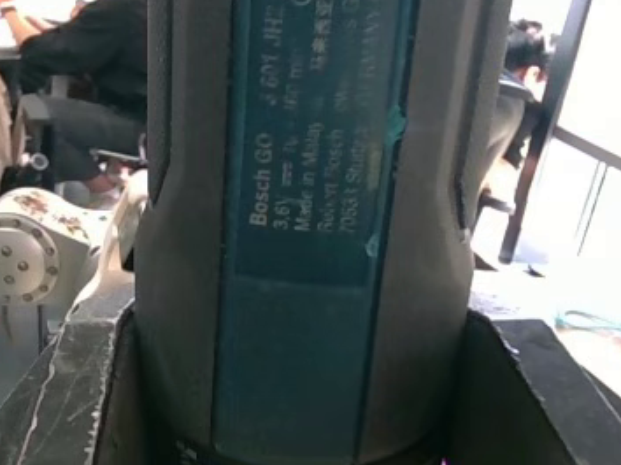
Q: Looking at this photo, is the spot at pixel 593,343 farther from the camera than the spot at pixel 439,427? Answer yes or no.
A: yes
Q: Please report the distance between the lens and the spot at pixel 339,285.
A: 0.067 m
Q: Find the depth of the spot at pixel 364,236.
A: 0.065 m
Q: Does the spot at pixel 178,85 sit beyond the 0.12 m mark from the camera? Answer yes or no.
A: no
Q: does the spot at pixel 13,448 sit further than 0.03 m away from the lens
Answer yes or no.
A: yes
